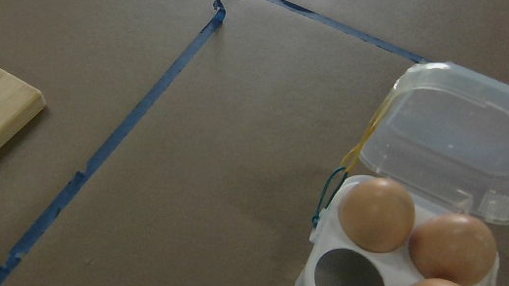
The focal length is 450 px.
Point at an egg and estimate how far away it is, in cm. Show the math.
Position in the image: (377, 209)
Edge pixels: (338, 214), (414, 214)
Size in the image = 414 - 338 = 76 px
Actual size: about 4.5 cm
Depth = focal length * actual size / size in the image = 450 * 4.5 / 76 = 26.6 cm
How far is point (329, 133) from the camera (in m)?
0.364
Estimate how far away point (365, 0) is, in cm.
45.7
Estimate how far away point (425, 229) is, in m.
0.282
